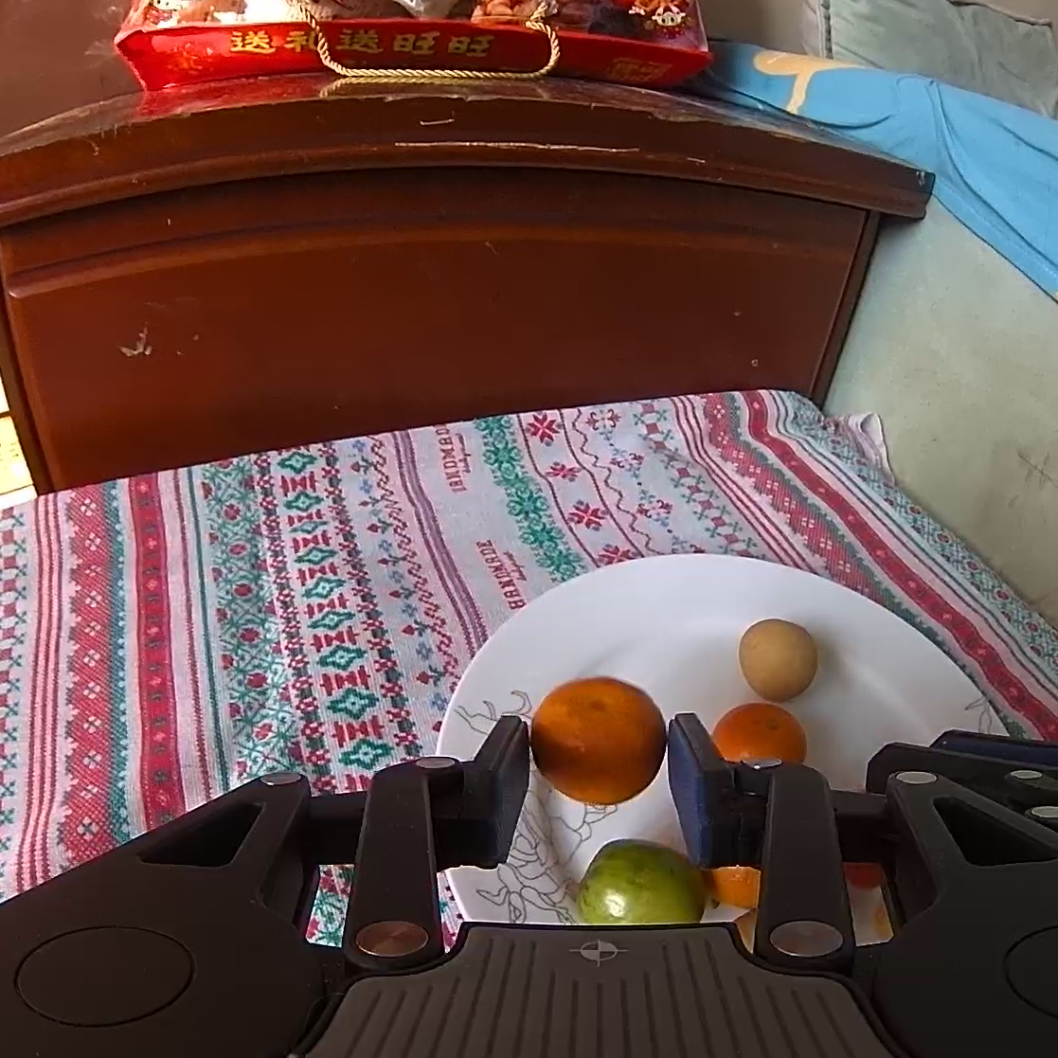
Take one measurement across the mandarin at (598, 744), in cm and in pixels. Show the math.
Real size: about 2.8 cm
Edges: (598, 677), (598, 804)
Size in the image = 804 - 677 = 127 px
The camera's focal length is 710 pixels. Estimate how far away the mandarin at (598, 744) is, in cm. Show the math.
Distance = focal length * real size / size in the image = 710 * 2.8 / 127 = 15.7 cm
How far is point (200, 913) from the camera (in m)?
0.06
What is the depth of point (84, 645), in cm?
21.1
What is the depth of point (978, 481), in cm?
34.2
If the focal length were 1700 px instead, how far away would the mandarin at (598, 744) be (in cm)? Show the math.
Distance = focal length * real size / size in the image = 1700 * 2.8 / 127 = 37.5 cm
